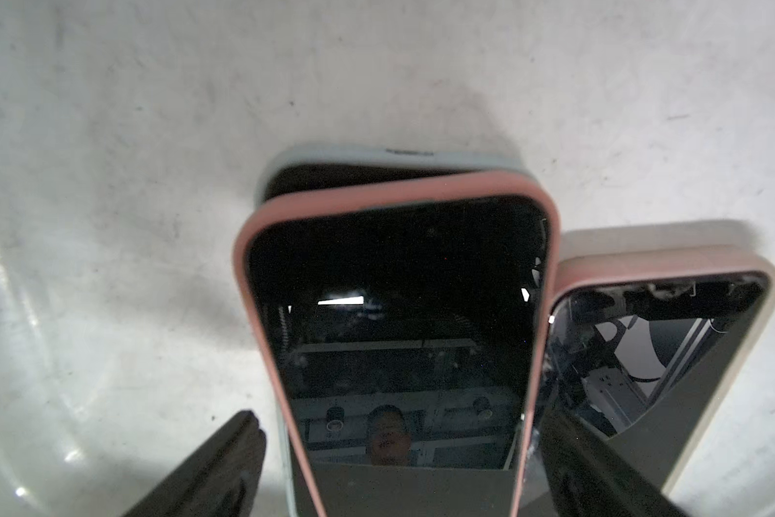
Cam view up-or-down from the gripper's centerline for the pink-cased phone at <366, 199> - up
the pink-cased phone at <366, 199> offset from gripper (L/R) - left by 0.6 centimeters
